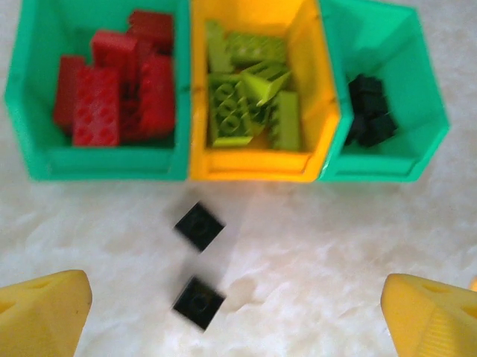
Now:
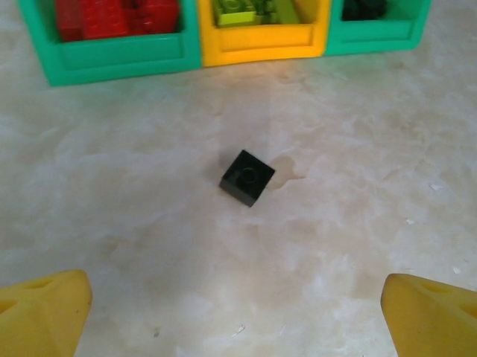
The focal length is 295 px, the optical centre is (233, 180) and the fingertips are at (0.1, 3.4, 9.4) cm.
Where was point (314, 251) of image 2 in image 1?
out of view
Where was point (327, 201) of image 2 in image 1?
[277, 332]
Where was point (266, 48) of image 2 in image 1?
[256, 171]
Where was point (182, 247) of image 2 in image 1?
out of view
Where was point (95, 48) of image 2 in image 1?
[81, 158]
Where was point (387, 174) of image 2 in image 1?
[345, 310]
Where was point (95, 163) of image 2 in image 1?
[63, 257]
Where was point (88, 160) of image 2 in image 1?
[58, 253]
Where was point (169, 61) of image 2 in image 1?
[155, 174]
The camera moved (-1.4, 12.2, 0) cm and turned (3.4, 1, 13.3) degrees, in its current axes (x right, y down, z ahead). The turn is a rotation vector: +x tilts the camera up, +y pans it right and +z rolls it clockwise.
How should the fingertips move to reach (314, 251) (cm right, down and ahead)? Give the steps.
In image 1: out of view, so can't triangulate
Depth ~ 23.7 cm
Right of the camera = (x - centre x) * depth / focal length = (314 - 233) * 23.7 / 295 = 6.5 cm
Down from the camera = (y - centre y) * depth / focal length = (251 - 180) * 23.7 / 295 = 5.7 cm
From the fingertips = (right, down, depth) - fingertips = (6.5, 5.7, 23.7) - (0.1, 3.4, 9.4) = (6.4, 2.3, 14.3) cm
If I closed now, would that point be between the fingertips? no
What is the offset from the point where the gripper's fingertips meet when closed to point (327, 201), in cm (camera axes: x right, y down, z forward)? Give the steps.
In image 1: (277, 332)
Lens distortion: small
Corrected for the turn = (277, 332) rotated by (-3.4, -1, -13.3) degrees = (310, 340)
Shift in y = 340 - 201 = 139 px
Pixels from centre = 340 - 180 = 160 px
Depth = (focal length * move down - pixels from centre * move ahead) / shift = (295 * 12.2 - 160 * 0) / 139 = (3599 - 0) / 139 = 3599 / 139 = 25.9 cm
Right of the camera = (x - centre x) * depth / focal length = (327 - 233) * 25.9 / 295 = 8.3 cm
Down from the camera = (y - centre y) * depth / focal length = (201 - 180) * 25.9 / 295 = 1.8 cm
From the fingertips = (right, down, depth) - fingertips = (8.3, 1.8, 25.9) - (0.1, 3.4, 9.4) = (8.2, -1.6, 16.5) cm
If I closed now, would that point be between the fingertips? no
